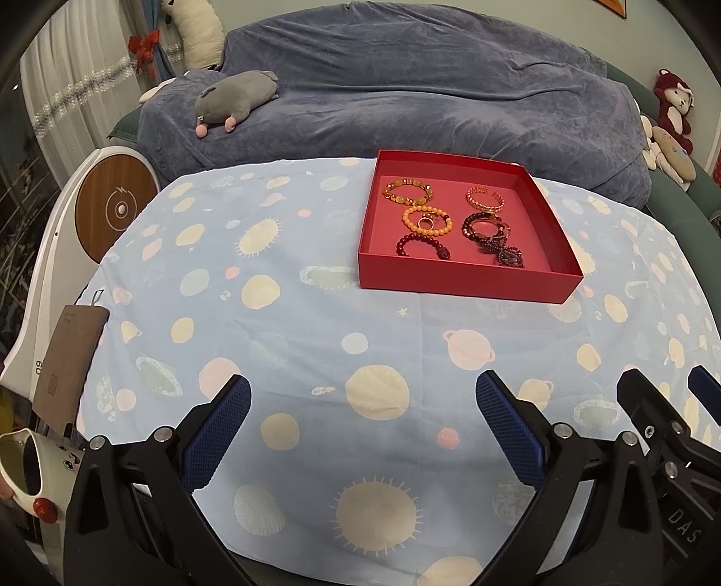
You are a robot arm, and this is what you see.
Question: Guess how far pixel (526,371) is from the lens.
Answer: 21.8 cm

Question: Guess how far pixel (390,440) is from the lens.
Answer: 19.5 cm

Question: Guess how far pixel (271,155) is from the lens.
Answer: 84.8 cm

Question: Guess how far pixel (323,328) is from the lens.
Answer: 26.0 cm

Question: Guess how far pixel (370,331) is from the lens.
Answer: 25.6 cm

